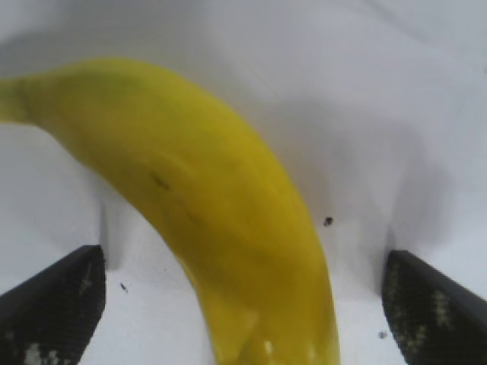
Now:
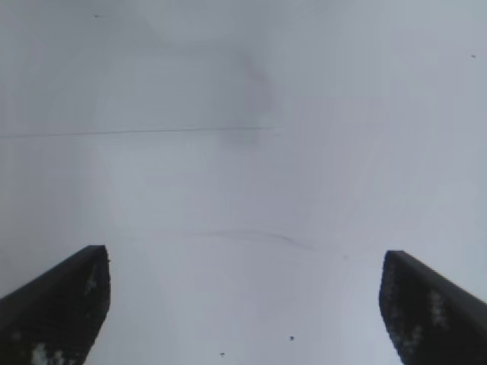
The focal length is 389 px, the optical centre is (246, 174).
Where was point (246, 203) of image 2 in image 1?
out of view
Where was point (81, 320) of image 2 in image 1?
on the gripper
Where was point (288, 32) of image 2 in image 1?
out of view
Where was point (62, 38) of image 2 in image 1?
out of view
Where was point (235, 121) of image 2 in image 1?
out of view
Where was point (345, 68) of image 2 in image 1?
out of view
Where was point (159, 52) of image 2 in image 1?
out of view
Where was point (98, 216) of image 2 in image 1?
out of view
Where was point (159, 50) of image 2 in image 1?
out of view
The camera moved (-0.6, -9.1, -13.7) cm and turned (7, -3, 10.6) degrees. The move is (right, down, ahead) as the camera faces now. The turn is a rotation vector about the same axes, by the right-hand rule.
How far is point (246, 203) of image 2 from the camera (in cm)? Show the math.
In image 1: out of view, so can't triangulate
Estimated depth ≈ 25.6 cm
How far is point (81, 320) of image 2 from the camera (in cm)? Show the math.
In image 1: it moves with the camera, so can't triangulate
Estimated depth ≈ 10.3 cm
